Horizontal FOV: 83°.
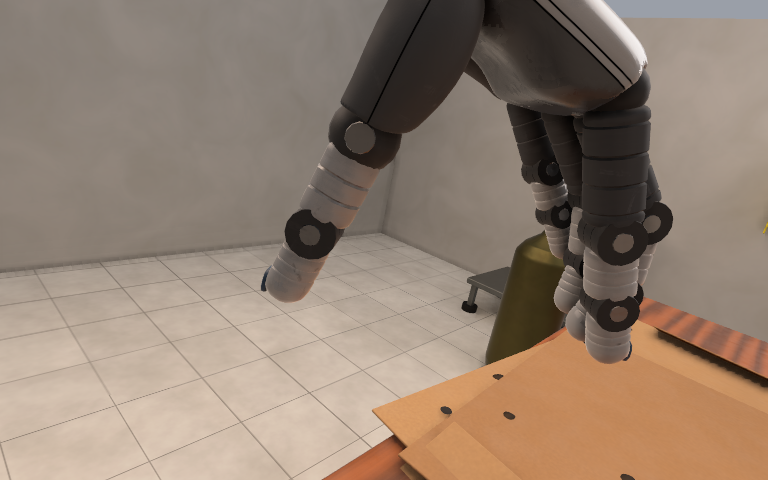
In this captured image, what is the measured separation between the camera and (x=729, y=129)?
2416 mm

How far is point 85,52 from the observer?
213.5cm

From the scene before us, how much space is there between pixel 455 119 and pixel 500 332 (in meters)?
2.07

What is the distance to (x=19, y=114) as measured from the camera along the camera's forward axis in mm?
2033

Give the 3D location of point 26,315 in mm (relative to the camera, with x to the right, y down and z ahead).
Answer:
(-1543, 326, 1881)

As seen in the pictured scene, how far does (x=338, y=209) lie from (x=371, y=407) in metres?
1.69

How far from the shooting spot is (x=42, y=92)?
2.07 meters

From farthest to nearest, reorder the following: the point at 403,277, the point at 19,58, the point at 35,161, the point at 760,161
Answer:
the point at 403,277, the point at 760,161, the point at 35,161, the point at 19,58

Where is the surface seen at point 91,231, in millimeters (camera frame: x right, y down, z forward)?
(-1618, -47, 2411)

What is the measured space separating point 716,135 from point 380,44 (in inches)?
118.33

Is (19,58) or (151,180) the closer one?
(19,58)

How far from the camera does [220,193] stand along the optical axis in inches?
113.93

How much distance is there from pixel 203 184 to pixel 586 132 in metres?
2.90

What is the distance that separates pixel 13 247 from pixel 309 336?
1549 mm

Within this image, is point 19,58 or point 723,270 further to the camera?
point 723,270

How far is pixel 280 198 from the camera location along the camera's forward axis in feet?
10.68

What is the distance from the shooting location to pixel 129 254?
2.60m

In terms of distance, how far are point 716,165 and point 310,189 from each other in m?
3.00

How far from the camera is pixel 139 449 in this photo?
1.34 m

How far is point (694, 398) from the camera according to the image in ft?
2.39

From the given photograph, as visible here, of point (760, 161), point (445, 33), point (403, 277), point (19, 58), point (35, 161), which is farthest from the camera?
point (403, 277)

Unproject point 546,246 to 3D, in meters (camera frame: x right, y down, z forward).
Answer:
(0.725, 0.029, 1.945)

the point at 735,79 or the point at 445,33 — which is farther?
the point at 735,79
